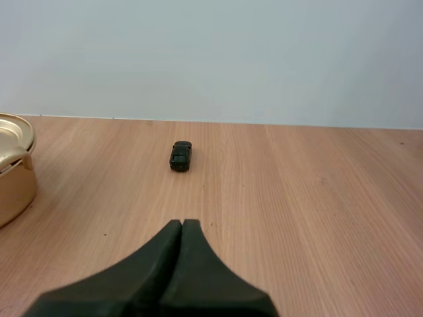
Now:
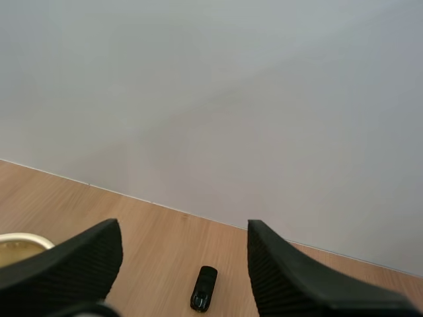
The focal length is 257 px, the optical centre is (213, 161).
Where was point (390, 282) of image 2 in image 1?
[345, 133]
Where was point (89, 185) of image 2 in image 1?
[41, 116]
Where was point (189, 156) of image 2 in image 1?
[143, 40]
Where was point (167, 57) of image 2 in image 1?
out of view
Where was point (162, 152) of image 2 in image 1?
[116, 42]
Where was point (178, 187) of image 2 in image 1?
[137, 87]
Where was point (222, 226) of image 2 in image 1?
[188, 122]
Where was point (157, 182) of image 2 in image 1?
[115, 87]
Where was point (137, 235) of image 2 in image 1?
[103, 138]
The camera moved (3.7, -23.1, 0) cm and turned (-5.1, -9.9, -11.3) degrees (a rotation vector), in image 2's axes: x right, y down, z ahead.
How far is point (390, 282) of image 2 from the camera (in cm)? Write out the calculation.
In image 1: (345, 133)
Lens distortion: small
Without the rotation = (345, 133) rotated by (5.1, 9.9, 11.3) degrees = (415, 140)
Shift in y = 140 - 282 = -142 px
Pixels from centre = 140 - 161 = -21 px
Depth = (focal length × move down - pixels from centre × move ahead) / shift = (257 × (-23.1) - (-21) × 0) / (-142) = (-5936.7 - 0) / (-142) = -5936.7 / (-142) = 41.8 cm
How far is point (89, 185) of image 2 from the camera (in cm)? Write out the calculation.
In image 1: (41, 116)
Lens distortion: small
Without the rotation = (41, 116) rotated by (5.1, 9.9, 11.3) degrees = (109, 70)
Shift in y = 70 - 185 = -115 px
Pixels from centre = 70 - 161 = -91 px
Depth = (focal length × move down - pixels from centre × move ahead) / shift = (257 × (-23.1) - (-91) × 0) / (-115) = (-5936.7 - 0) / (-115) = -5936.7 / (-115) = 51.6 cm
